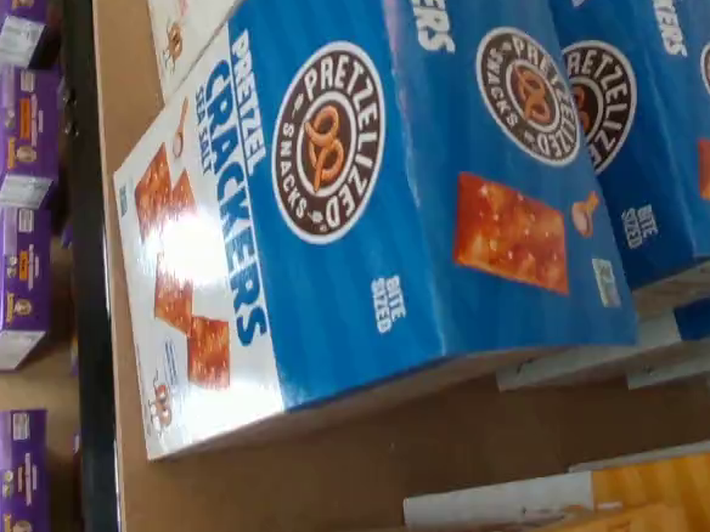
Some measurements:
Question: Give me the range from the camera to the surface at (247, 128).
Answer: 24.7 cm

Question: Tell me the distance from the camera to the blue box at pixel (361, 207). Write "n/a" for anything that's not in the picture.
Answer: 19.5 cm

